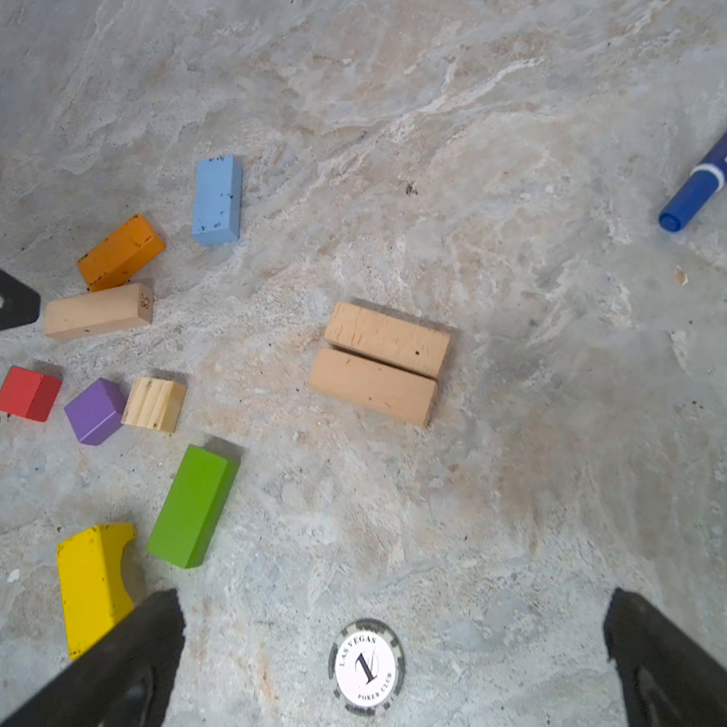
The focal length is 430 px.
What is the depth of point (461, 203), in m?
0.295
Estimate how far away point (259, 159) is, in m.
0.337
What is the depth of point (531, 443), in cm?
24.4
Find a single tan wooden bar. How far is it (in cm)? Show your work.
Pixel: (99, 311)
Edge pixels: (44, 323), (153, 301)
Size in pixels = √((153 - 44)² + (323 - 301)²) = 111 px
Actual size ≈ 8.0 cm
Distance from the camera = focal length · actual size / size in pixels = 430 · 8.0 / 111 = 31.0 cm
